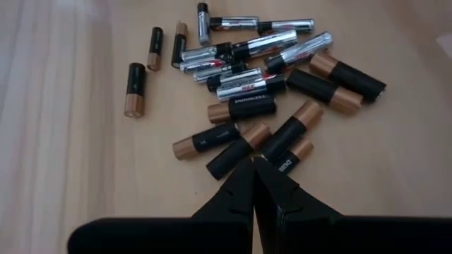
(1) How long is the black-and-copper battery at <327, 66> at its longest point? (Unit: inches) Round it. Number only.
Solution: 2
